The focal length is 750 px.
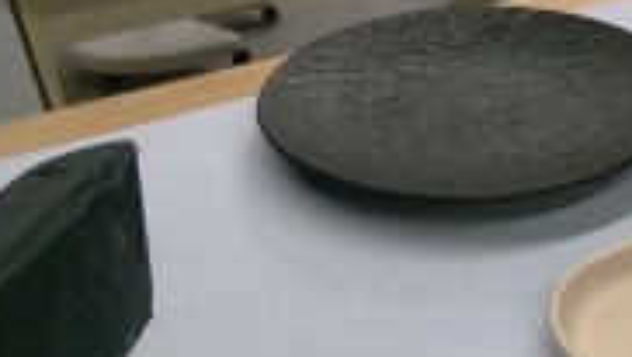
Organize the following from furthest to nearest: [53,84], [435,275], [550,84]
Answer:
[53,84], [550,84], [435,275]

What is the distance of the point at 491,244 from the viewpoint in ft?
0.96

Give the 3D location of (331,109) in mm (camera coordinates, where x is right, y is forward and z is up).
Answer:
(9, 374, 35)

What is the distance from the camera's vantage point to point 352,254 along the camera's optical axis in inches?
11.80

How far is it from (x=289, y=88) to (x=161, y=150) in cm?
7.2

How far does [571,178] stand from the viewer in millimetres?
298

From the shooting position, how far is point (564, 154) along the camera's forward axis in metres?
0.32

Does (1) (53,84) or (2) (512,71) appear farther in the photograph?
(1) (53,84)

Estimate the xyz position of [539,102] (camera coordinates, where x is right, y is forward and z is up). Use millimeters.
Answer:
(112, 362, 38)

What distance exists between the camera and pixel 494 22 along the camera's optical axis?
42.8 cm

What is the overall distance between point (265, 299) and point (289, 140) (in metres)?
0.08

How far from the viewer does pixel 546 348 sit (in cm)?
24.3

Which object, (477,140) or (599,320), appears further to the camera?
(477,140)

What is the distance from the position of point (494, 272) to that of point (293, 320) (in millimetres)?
76

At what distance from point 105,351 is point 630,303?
213 mm

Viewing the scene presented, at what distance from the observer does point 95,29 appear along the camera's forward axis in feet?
4.57

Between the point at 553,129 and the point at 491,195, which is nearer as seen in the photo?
the point at 491,195

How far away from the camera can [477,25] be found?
42.9 cm

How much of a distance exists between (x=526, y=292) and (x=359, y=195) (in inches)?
3.71

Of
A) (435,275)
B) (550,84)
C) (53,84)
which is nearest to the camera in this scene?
(435,275)

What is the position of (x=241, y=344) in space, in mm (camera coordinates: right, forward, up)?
(-24, 266, -56)

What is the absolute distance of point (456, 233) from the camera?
301mm

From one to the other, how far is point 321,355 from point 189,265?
0.08 meters
